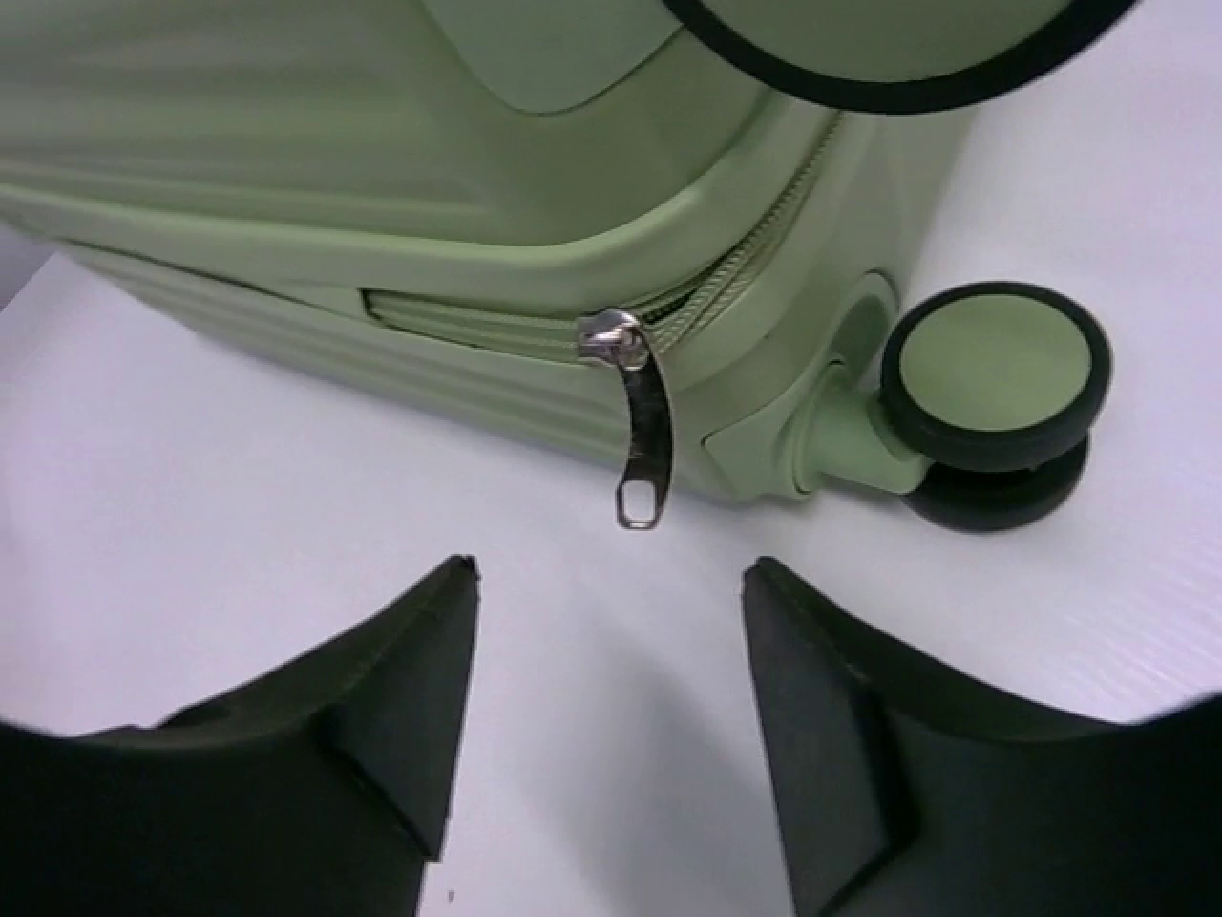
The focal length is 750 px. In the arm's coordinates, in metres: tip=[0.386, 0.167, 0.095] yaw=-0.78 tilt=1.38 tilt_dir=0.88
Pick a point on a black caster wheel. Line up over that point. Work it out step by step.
Black caster wheel: pixel (965, 501)
Spot straight below the gripper: (760, 685)
Offset right in the picture ≈ 0.069 m
Offset up in the picture ≈ 0.040 m
Picture right, in the arm's axes = (cos(yaw), sin(yaw)) = (cos(-0.78), sin(-0.78)) = (0.711, -0.703)
Picture up, in the arm's axes = (-sin(yaw), cos(yaw)) = (0.703, 0.711)
Move = offset right · picture right + offset up · picture up = 0.069 · (0.711, -0.703) + 0.040 · (0.703, 0.711) = (0.077, -0.020) m
New position = tip + move = (0.386, 0.167) + (0.077, -0.020) = (0.463, 0.147) m
Distance to move = √(0.077² + (-0.020)²) = 0.080 m
Already lined up (within 0.02 m)? 0.080 ≥ 0.02, so no
